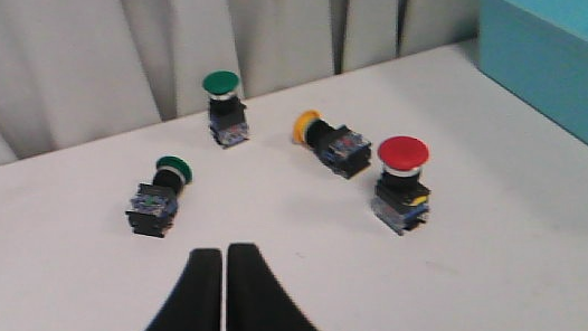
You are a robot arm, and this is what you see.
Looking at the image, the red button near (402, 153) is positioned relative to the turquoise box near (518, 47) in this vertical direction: down.
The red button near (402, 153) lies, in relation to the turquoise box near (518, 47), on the left side of it in the image.
